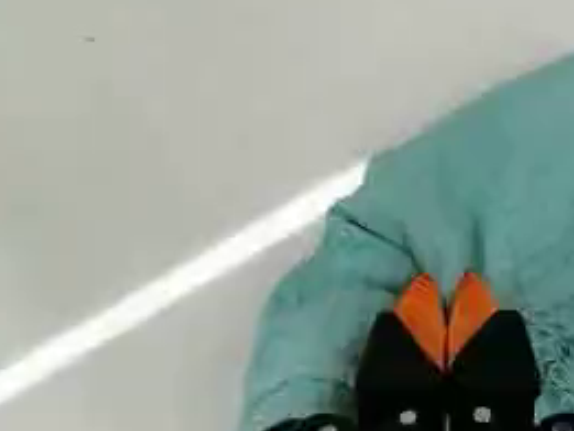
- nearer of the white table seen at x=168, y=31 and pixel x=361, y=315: pixel x=361, y=315
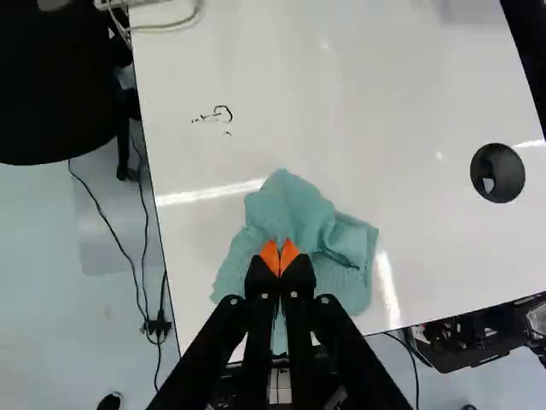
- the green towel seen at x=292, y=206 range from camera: 20.5cm
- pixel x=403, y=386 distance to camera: 102.5cm
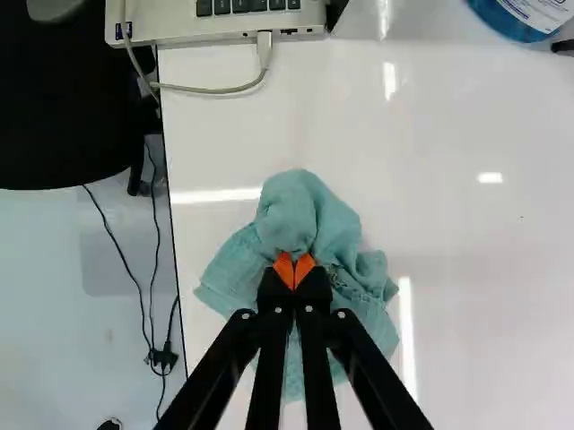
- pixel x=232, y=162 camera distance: 21.5cm
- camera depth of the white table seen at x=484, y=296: 22.1cm
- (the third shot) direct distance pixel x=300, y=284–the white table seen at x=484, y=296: 21.3cm
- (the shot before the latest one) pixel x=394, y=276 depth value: 28.7cm
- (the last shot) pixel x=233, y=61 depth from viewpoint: 21.1cm
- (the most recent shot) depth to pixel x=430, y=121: 21.7cm
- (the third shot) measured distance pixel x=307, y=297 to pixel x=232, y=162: 15.2cm
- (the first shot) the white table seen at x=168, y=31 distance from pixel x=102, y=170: 6.5cm
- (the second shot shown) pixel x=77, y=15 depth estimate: 41.1cm
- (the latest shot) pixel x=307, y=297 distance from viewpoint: 13.3cm
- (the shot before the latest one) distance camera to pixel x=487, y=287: 28.7cm
